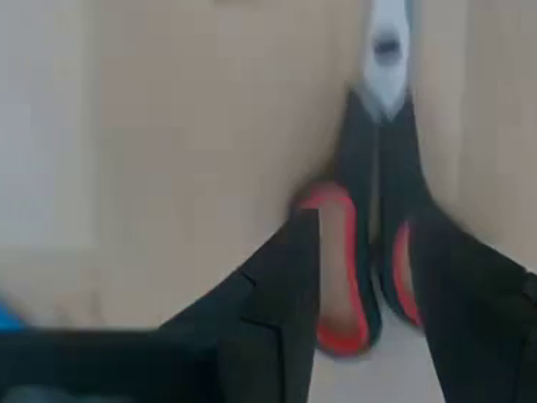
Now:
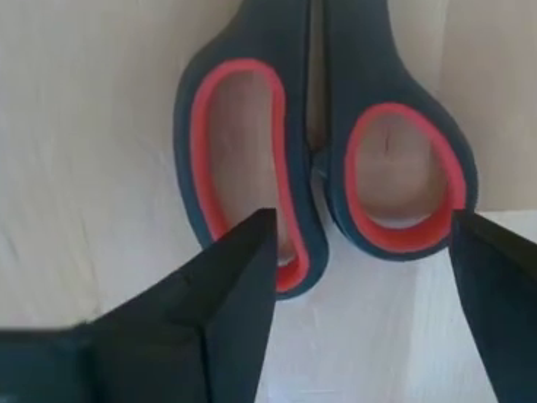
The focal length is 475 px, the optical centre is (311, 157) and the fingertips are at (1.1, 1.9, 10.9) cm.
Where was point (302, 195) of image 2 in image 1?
[365, 284]
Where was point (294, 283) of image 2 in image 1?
[358, 345]
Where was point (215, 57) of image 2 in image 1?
[310, 183]
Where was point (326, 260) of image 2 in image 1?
[382, 328]
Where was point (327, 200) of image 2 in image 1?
[382, 289]
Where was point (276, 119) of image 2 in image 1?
[348, 229]
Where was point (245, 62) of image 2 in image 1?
[329, 184]
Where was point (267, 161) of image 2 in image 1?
[342, 261]
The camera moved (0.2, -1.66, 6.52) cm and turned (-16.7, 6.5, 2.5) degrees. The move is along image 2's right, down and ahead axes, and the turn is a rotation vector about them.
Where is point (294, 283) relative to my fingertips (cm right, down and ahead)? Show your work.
Match in image 1: (358, 345)
Lens distortion: small
Without the rotation = (358, 345) rotated by (16.7, -6.5, -2.5) degrees = (307, 196)
Shift in y = 196 - 283 = -87 px
Pixels from centre = 196 - 157 = 39 px
Depth = (focal length · move down - pixels from centre · move ahead) / shift = (475 · (-1.66) - 39 · 6.52) / (-87) = (-788.5 - 254.28) / (-87) = -1042.78 / (-87) = 12.0 cm
Right of the camera = (x - centre x) · depth / focal length = (294 - 311) · 12.0 / 475 = -0.4 cm
Down from the camera = (y - centre y) · depth / focal length = (283 - 157) · 12.0 / 475 = 3.2 cm
Offset = (right, down, depth) - fingertips = (-0.4, 3.2, 12.0) - (1.1, 1.9, 10.9) = (-1.5, 1.3, 1.1) cm
If I closed now, would that point be between the fingertips? maybe
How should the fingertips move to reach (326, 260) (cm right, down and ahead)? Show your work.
Match in image 1: (382, 328)
Lens distortion: small
Without the rotation = (382, 328) rotated by (16.7, -6.5, -2.5) degrees = (329, 180)
Shift in y = 180 - 260 = -80 px
Pixels from centre = 180 - 157 = 23 px
Depth = (focal length · move down - pixels from centre · move ahead) / shift = (475 · (-1.66) - 23 · 6.52) / (-80) = (-788.5 - 149.96) / (-80) = -938.46 / (-80) = 11.7 cm
Right of the camera = (x - centre x) · depth / focal length = (326 - 311) · 11.7 / 475 = 0.4 cm
Down from the camera = (y - centre y) · depth / focal length = (260 - 157) · 11.7 / 475 = 2.5 cm
Offset = (right, down, depth) - fingertips = (0.4, 2.5, 11.7) - (1.1, 1.9, 10.9) = (-0.7, 0.6, 0.8) cm
If I closed now, would that point be between the fingertips? yes
